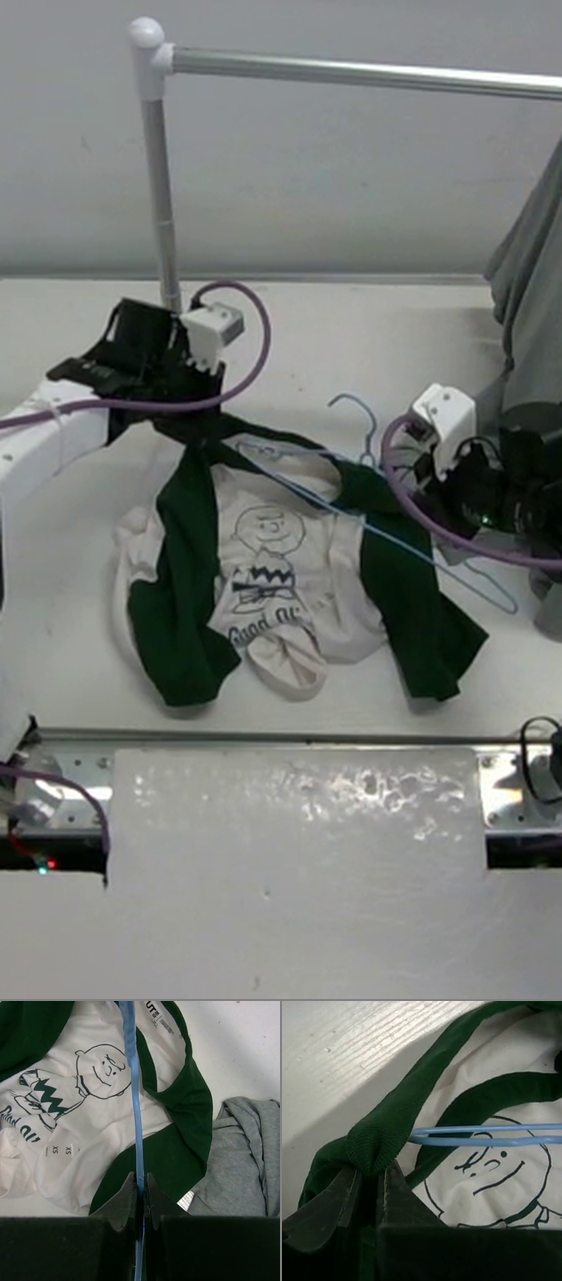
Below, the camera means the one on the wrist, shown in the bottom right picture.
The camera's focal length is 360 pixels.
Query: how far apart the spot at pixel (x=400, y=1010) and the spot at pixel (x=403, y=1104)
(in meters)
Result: 0.127 meters
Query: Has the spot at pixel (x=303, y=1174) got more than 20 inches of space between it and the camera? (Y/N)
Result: N
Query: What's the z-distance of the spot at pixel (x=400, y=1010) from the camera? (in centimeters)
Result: 24.6 centimeters
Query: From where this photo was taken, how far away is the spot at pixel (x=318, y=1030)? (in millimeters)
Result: 232 millimeters
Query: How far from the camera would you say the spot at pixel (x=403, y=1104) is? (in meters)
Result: 0.144 meters
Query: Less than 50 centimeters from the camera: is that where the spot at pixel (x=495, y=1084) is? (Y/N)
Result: Y
